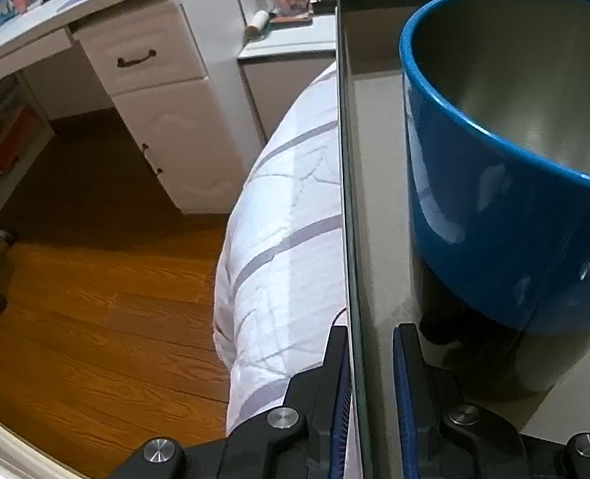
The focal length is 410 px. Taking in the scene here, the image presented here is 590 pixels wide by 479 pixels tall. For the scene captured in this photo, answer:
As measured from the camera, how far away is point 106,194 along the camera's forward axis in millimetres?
1433

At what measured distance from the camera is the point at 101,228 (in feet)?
4.35

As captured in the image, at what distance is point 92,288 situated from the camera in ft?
3.85

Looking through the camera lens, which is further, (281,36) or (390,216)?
(281,36)

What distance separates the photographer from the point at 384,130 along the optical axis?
0.21m

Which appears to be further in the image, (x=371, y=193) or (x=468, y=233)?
(x=371, y=193)

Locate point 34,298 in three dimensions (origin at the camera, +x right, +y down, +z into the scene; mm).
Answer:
(-941, 208, 1225)

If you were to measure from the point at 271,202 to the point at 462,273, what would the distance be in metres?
0.14

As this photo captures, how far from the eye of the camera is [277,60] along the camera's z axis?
35.64 inches

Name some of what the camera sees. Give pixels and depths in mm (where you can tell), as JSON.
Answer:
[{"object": "desk", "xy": [117, 15], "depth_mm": 708}, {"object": "pink box", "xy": [349, 209]}, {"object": "blue metal cup", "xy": [565, 209], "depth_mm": 43}]

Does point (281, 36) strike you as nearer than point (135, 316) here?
Yes

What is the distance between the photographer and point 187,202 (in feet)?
3.91

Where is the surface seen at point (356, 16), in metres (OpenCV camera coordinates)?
(0.035, -0.146, 0.235)

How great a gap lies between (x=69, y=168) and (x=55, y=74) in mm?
485

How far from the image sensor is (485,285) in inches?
2.69

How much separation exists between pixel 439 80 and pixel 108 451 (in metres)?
1.09

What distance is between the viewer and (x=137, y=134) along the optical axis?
100.0cm

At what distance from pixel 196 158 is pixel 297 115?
83.5 cm
